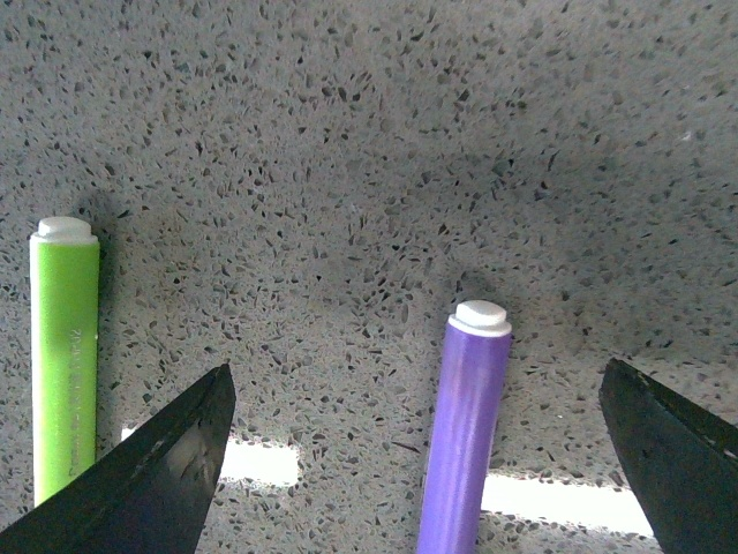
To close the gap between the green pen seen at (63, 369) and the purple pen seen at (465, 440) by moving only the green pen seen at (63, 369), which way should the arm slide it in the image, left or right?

right

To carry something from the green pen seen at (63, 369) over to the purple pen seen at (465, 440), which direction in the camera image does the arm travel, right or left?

right

